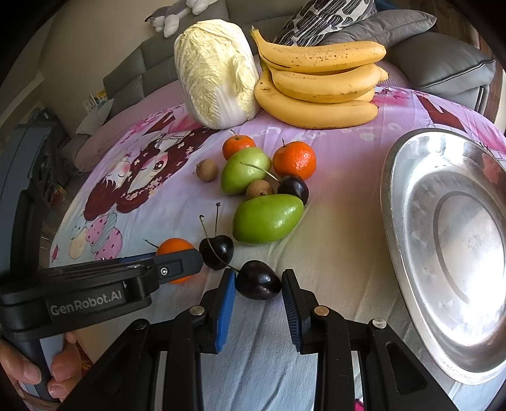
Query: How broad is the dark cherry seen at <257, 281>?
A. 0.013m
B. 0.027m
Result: B.
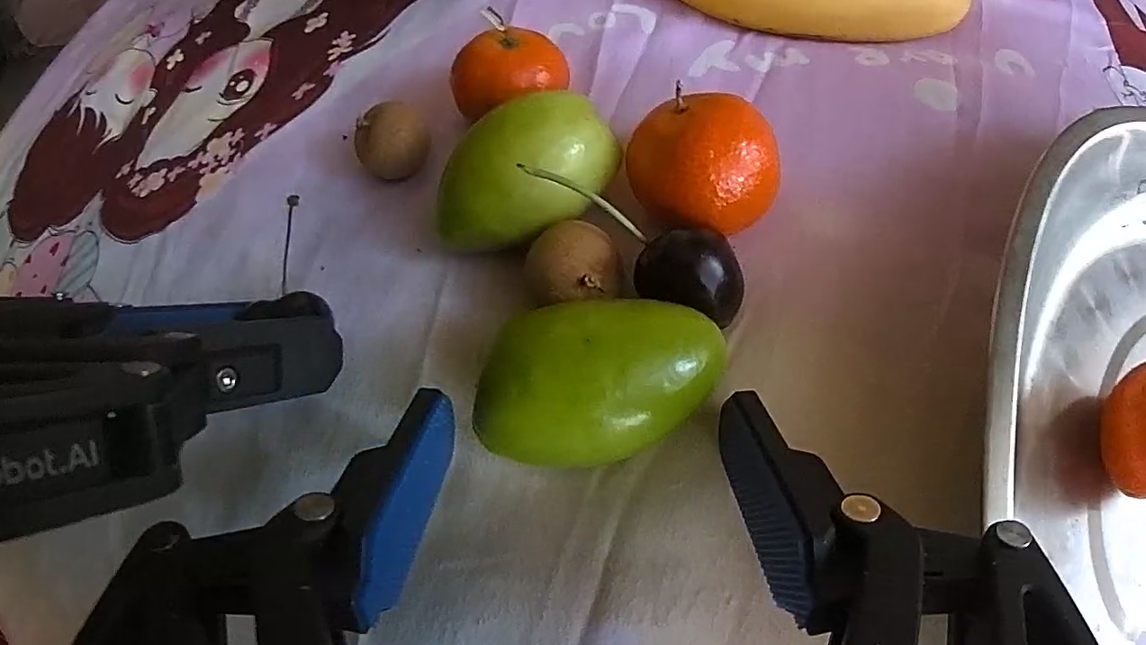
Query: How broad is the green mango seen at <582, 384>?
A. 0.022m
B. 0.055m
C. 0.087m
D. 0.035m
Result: D.
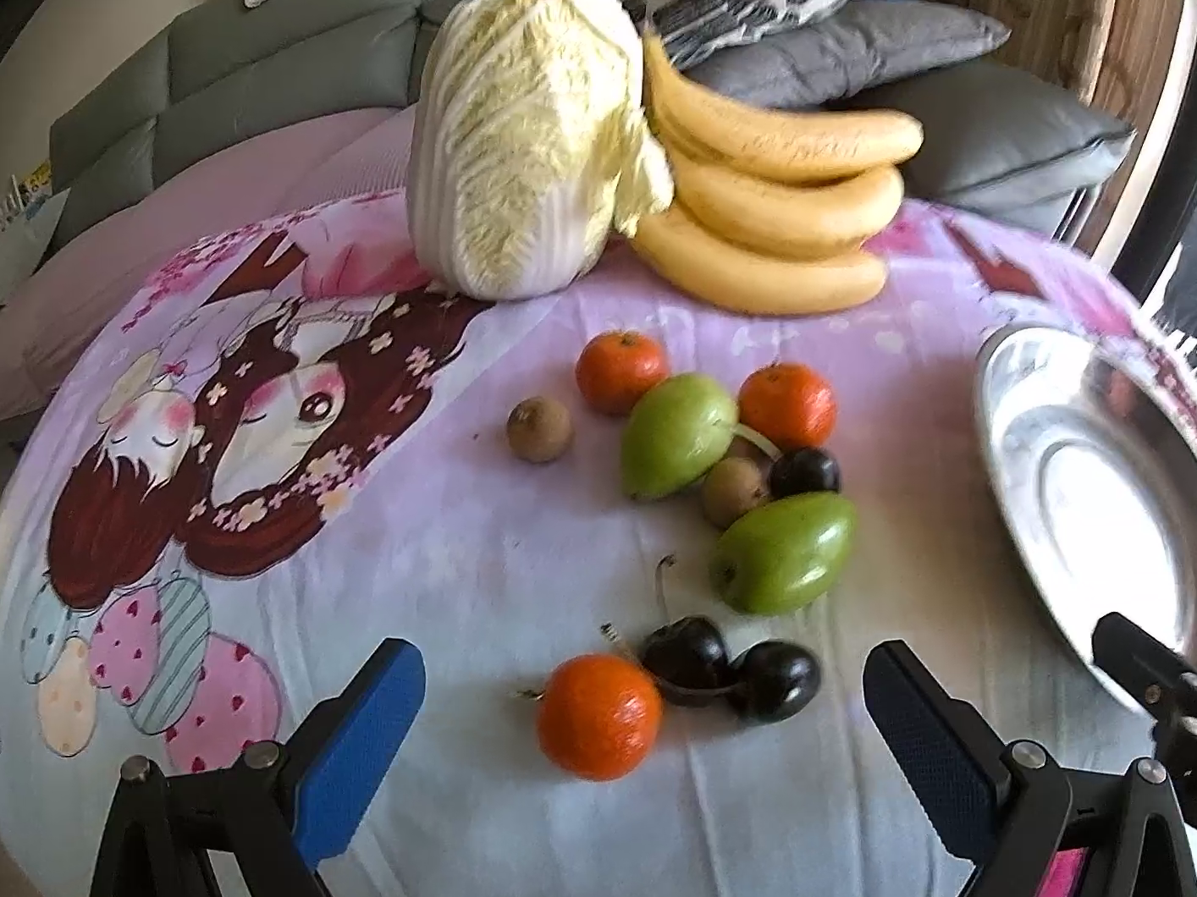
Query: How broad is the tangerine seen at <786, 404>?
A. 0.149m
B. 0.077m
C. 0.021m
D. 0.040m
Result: D.
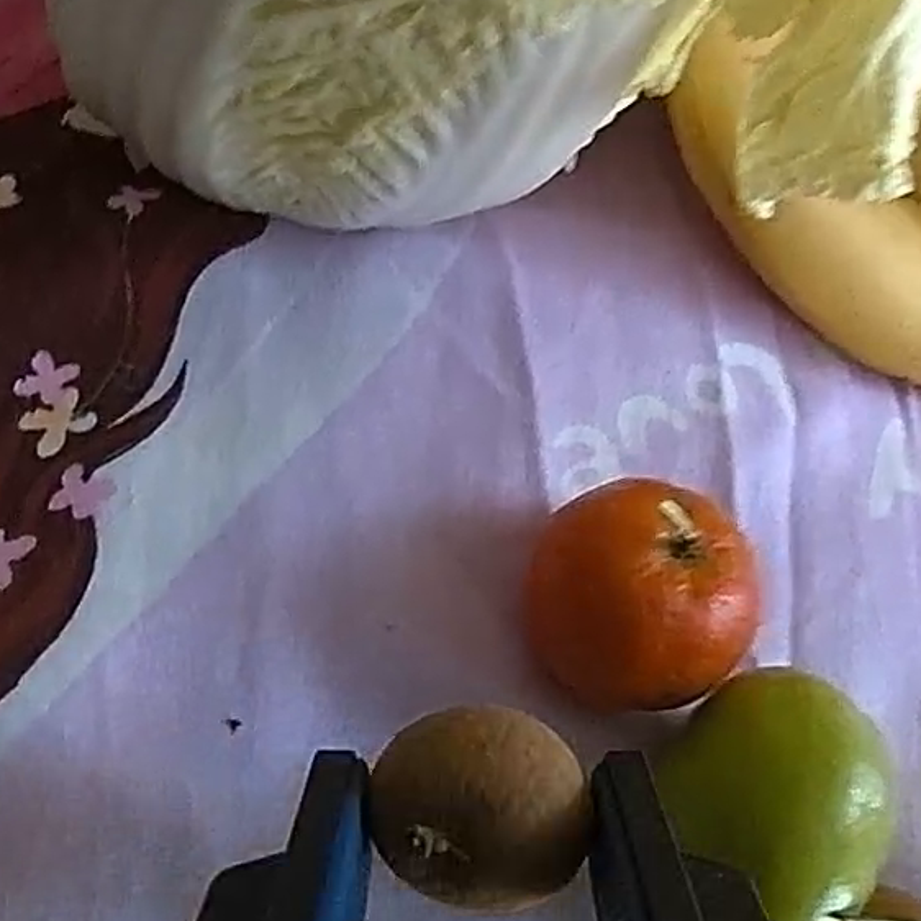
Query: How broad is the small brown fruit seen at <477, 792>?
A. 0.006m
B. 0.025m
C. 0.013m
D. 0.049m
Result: B.
